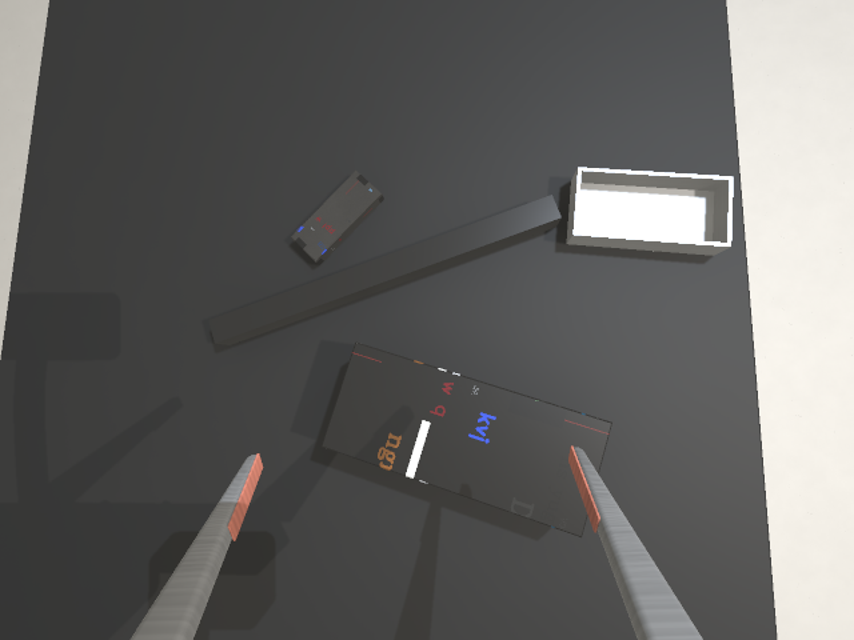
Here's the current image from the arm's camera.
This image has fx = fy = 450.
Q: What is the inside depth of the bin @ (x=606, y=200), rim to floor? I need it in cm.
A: 1.6
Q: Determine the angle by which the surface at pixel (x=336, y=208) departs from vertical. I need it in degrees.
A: 90
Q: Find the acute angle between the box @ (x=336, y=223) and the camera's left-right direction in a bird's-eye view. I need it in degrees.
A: 46
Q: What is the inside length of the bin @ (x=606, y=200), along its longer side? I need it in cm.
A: 8.5
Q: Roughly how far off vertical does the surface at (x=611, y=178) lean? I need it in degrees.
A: 4
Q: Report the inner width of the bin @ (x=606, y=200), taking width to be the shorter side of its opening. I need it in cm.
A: 3.9
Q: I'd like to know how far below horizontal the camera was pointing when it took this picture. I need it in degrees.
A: 81
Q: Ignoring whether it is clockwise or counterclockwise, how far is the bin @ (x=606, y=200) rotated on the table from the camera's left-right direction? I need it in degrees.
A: 6
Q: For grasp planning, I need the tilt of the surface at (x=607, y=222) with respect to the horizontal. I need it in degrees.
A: 0
